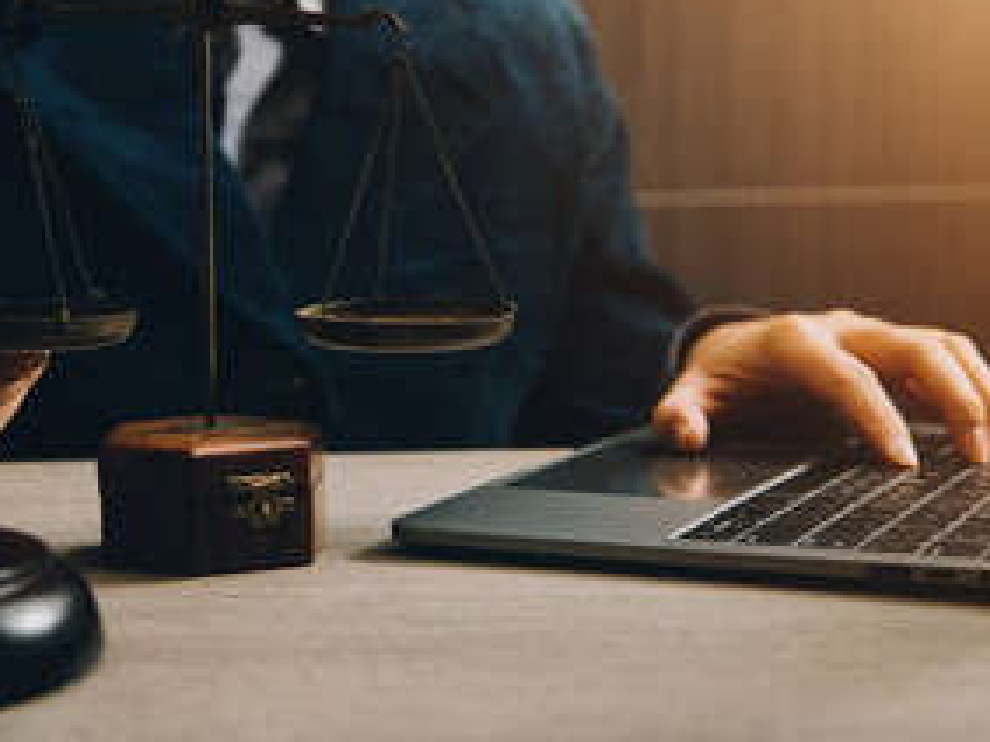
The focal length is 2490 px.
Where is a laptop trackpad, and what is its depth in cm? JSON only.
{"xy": [666, 470], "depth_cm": 105.4}
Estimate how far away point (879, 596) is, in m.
0.853
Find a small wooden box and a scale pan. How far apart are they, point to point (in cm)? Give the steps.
Small wooden box: pixel (211, 495), depth ≈ 88.6 cm
Scale pan: pixel (22, 327), depth ≈ 83.7 cm
Gap in the image plane ≈ 8.6 cm
Depth gap = 88.6 − 83.7 = 4.9 cm
Total distance = √(gap in the image plane² + depth gap²) = √(8.6² + 4.9²) = 9.9 cm
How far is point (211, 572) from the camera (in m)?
0.892
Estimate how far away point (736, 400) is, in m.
1.177
